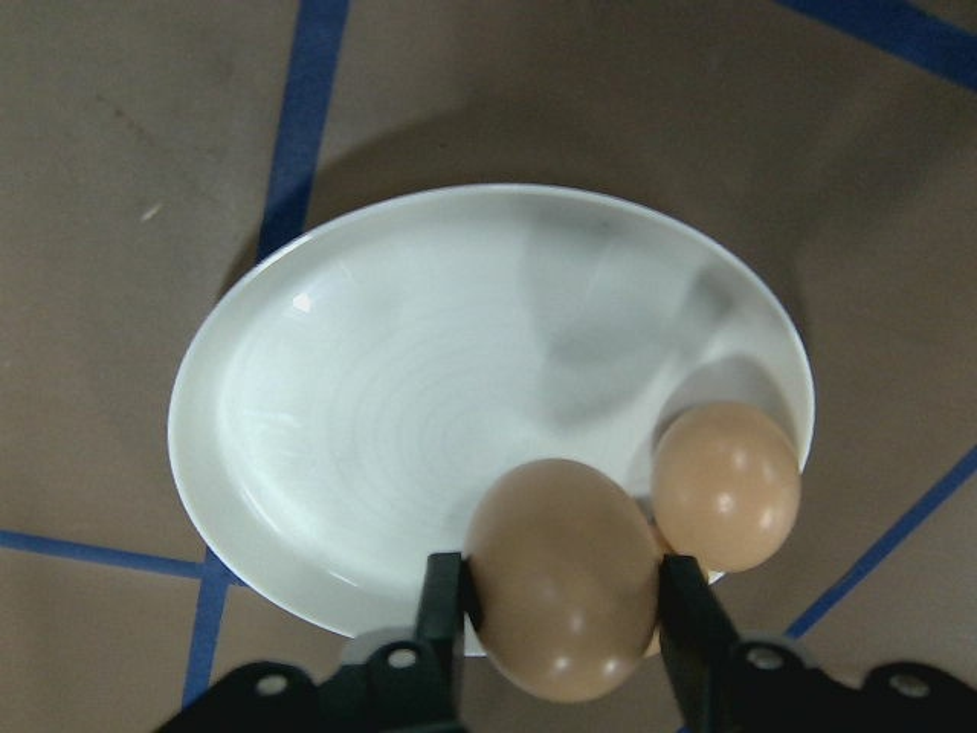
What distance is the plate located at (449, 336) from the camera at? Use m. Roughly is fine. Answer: Depth: 0.20 m.
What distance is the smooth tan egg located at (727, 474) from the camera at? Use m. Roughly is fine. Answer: Depth: 0.19 m.
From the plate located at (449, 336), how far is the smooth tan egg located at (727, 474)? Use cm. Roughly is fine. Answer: 8 cm or so.
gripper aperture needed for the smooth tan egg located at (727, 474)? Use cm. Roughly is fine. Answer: 4 cm or so.
